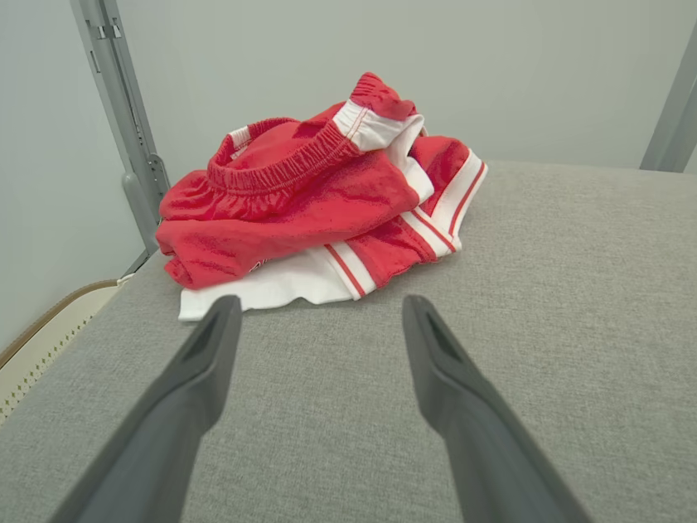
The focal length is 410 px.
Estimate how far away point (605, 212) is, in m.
0.34
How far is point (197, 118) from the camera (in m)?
0.84
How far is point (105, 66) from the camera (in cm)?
72.0
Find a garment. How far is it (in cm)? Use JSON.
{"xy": [317, 196], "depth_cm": 27.6}
